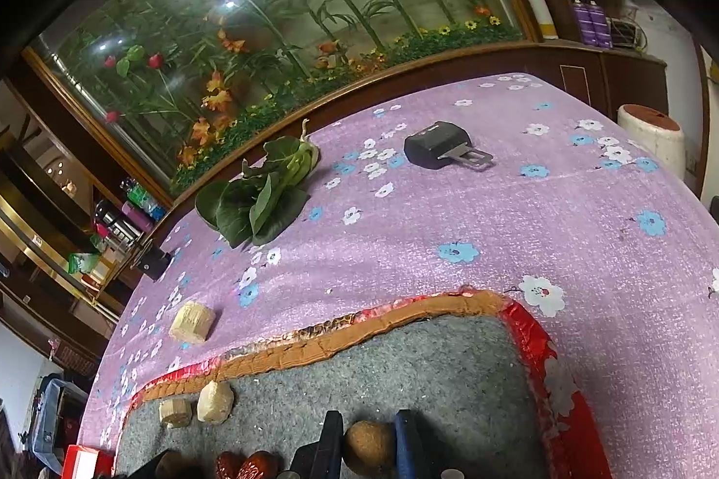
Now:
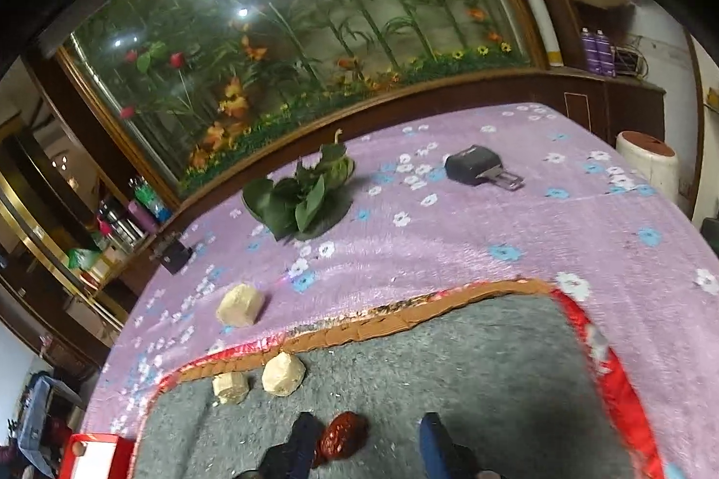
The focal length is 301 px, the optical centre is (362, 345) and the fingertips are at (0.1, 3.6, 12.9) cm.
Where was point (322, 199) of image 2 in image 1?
[270, 200]
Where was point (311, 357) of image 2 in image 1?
[240, 384]
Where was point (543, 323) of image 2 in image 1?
[484, 358]
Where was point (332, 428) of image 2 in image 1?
[246, 467]
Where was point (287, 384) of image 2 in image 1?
[215, 414]
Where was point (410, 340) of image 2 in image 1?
[328, 371]
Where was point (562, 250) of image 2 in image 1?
[533, 245]
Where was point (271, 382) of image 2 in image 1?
[202, 412]
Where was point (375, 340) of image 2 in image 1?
[296, 369]
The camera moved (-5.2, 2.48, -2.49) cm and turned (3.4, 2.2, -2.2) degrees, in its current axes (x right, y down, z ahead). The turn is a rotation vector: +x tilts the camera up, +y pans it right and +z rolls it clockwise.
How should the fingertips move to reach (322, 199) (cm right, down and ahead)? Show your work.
In image 1: (270, 200)
Lens distortion: too large to triangulate
Depth ≈ 28.3 cm
Right of the camera ≈ -4.1 cm
Down from the camera ≈ -15.2 cm
From the fingertips = (right, down, depth) - fingertips = (-4.1, -15.2, 28.3) - (0.1, 3.6, 12.9) = (-4.2, -18.8, 15.4) cm
If I closed now, would that point be between the fingertips? no
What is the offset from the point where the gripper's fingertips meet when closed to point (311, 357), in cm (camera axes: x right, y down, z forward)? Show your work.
In image 1: (240, 384)
Lens distortion: too large to triangulate
Depth ≈ 20.2 cm
Right of the camera = (x - centre x) · depth / focal length = (311 - 362) · 20.2 / 301 = -3.4 cm
Down from the camera = (y - centre y) · depth / focal length = (357 - 345) · 20.2 / 301 = 0.8 cm
From the fingertips = (right, down, depth) - fingertips = (-3.4, 0.8, 20.2) - (0.1, 3.6, 12.9) = (-3.5, -2.8, 7.3) cm
If I closed now, would that point be between the fingertips? no
